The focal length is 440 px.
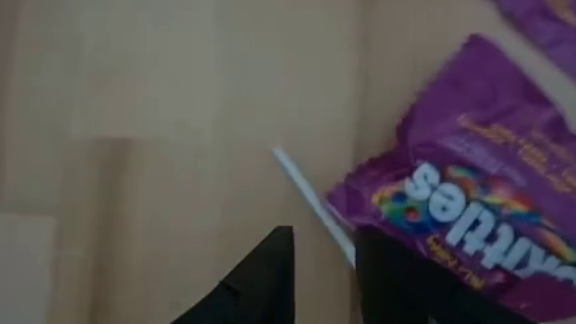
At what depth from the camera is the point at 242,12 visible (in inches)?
5.74

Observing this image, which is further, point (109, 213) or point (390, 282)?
point (109, 213)

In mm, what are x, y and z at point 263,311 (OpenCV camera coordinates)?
(-4, 22, 63)

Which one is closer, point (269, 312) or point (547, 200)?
point (269, 312)

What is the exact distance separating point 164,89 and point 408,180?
8.2 cm

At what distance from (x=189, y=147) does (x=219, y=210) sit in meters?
0.022

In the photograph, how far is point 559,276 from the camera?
12.4cm

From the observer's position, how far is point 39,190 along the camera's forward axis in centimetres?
13.7

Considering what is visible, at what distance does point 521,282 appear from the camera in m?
0.124

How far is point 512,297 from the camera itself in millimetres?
124

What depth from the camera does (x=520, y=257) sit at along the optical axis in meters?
0.124

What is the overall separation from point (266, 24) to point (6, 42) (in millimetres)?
88

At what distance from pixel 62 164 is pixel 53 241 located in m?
0.024

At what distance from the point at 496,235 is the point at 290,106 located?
0.072 m

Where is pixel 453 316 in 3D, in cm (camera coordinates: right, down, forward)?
(2.4, 2.2, 6.2)

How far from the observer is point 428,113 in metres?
0.133

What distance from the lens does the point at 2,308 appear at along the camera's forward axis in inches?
5.17

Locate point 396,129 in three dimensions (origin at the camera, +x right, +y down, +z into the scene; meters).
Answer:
(0.033, -0.010, 0.133)

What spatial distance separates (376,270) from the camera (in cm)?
8.6

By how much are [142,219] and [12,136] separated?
5.2 centimetres

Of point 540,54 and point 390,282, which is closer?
point 390,282
